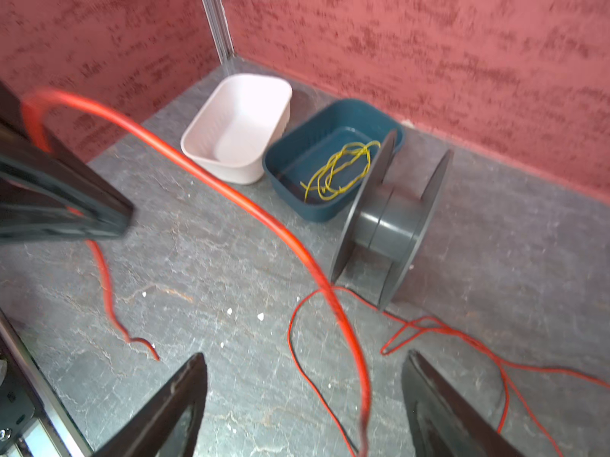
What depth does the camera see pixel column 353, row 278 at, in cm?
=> 40.3 cm or so.
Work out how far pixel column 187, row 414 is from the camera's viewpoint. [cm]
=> Estimated at 8.2 cm.
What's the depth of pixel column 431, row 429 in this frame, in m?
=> I'd estimate 0.081 m.
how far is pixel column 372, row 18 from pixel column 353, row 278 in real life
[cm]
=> It comes to 44.8 cm.
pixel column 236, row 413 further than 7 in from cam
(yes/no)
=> yes
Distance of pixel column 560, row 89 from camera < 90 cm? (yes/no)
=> yes
